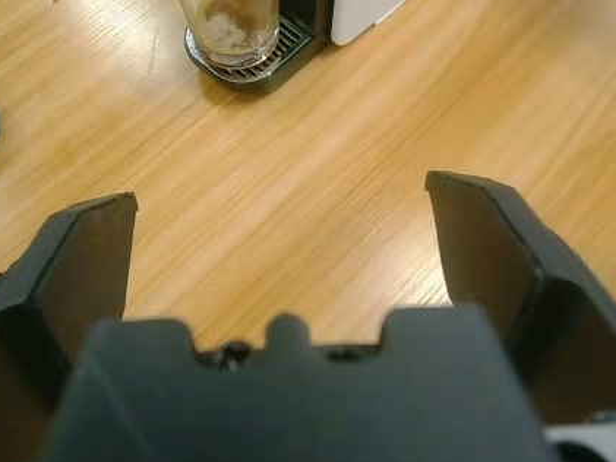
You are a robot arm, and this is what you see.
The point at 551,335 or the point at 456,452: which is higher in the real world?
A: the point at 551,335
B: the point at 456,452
B
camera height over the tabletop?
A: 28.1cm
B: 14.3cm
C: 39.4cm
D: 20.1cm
A
